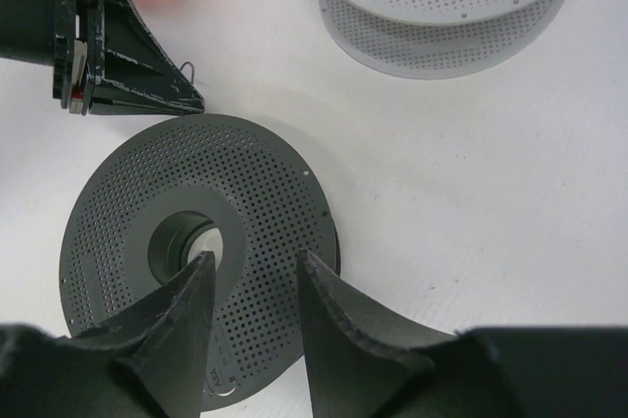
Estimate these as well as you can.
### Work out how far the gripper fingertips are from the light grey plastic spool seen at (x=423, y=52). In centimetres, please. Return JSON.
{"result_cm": 25}

